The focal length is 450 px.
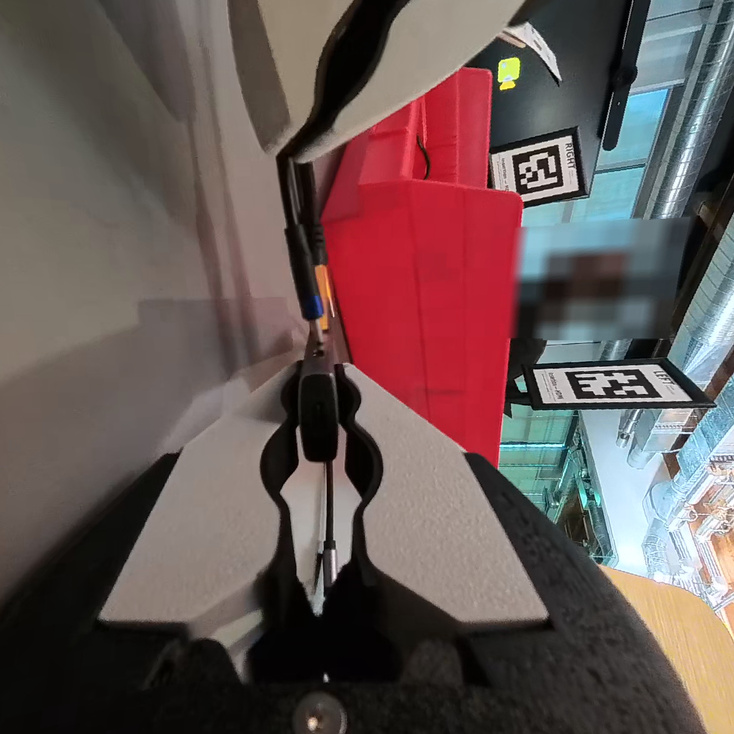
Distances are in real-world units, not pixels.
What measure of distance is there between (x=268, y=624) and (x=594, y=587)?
51mm

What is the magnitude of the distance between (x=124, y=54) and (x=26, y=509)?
0.332 feet

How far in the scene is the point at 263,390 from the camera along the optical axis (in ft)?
0.377

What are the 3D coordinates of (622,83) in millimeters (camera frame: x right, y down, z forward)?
(1643, -1818, 3344)

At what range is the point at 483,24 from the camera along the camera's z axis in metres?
0.103

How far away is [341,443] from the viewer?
28.4 centimetres

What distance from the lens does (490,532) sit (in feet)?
0.252

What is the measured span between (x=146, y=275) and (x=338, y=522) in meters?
0.200

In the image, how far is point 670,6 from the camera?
434.1 centimetres

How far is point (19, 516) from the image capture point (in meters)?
0.066

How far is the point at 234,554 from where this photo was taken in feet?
0.224

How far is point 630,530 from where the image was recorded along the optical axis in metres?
5.013

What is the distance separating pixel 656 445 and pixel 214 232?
5952 millimetres

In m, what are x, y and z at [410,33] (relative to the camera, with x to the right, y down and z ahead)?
(0.008, -0.066, 0.100)

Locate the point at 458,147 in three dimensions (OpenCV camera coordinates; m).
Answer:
(0.073, -0.180, 0.407)

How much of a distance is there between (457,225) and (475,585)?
0.655ft

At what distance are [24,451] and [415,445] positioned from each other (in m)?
0.074

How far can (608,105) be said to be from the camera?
138.71 inches
